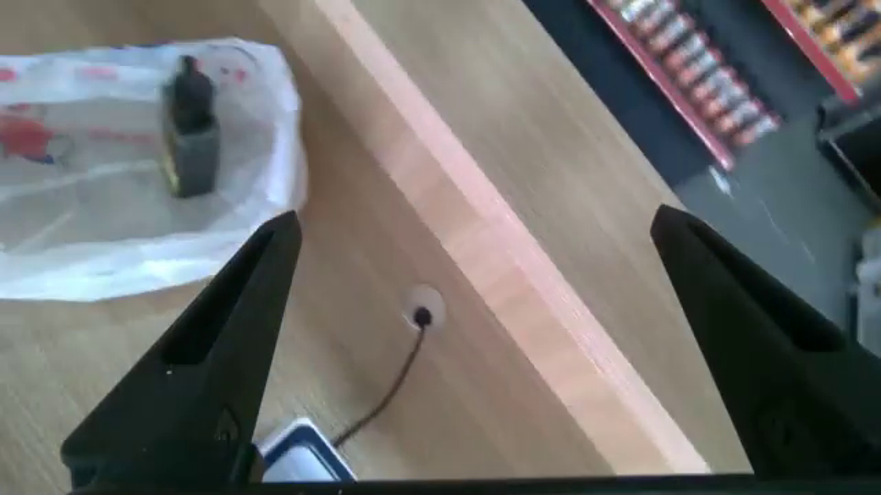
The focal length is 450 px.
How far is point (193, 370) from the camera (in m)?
0.072
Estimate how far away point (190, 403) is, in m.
0.067
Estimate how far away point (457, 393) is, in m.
0.516
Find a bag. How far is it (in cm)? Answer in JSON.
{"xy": [62, 186], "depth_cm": 39.7}
